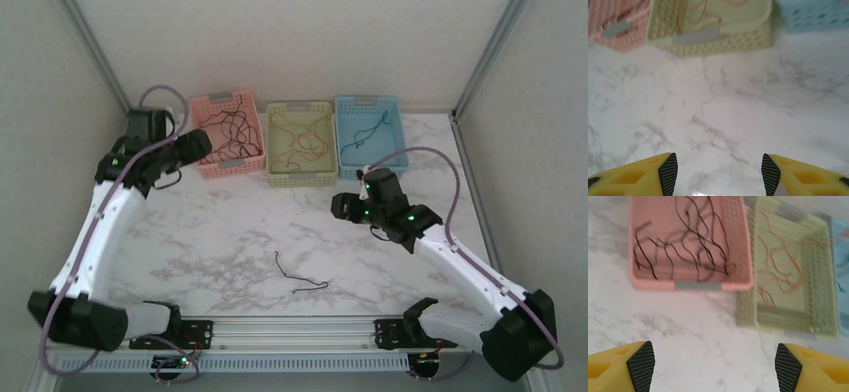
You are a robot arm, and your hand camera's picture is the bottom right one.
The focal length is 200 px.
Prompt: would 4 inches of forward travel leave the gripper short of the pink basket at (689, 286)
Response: Yep.

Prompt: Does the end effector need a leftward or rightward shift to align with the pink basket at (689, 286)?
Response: Left.

